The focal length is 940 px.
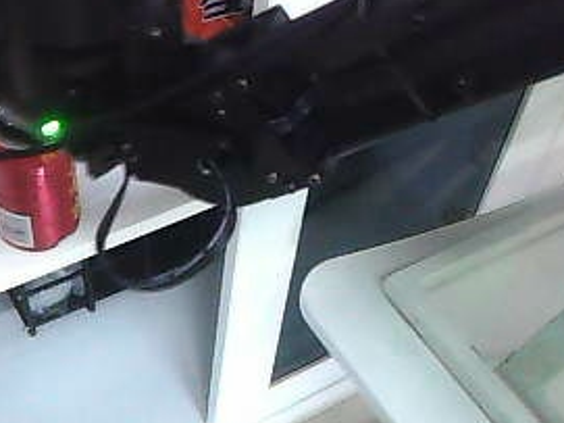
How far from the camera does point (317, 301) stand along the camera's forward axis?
0.83m

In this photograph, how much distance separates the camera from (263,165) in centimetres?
37.6

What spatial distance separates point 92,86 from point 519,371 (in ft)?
1.75

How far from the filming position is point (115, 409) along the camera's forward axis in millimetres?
1086

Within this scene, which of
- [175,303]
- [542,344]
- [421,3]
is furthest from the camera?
[175,303]

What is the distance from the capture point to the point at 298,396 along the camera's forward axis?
114.1 cm

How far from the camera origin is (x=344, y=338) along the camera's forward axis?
0.81 meters

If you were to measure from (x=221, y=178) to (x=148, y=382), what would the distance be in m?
0.78

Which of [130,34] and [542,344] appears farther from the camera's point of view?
[542,344]

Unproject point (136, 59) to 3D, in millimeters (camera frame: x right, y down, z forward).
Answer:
(-58, -60, 370)

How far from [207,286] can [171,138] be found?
0.84m

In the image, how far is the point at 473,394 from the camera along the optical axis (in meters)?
0.78

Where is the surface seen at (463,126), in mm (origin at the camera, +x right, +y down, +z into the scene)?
(169, -80, 900)

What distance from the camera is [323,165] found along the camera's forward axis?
0.38m

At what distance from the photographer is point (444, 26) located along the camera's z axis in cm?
32.7

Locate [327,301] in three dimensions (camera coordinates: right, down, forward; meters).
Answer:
(0.040, 0.079, 0.839)

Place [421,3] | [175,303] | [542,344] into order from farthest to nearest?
[175,303], [542,344], [421,3]

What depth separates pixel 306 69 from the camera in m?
0.36

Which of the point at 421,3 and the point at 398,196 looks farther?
the point at 398,196

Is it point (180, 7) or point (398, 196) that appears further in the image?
point (398, 196)

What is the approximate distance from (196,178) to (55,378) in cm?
78.2

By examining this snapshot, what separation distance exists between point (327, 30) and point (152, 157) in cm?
8.9

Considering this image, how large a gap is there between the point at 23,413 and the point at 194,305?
0.25m
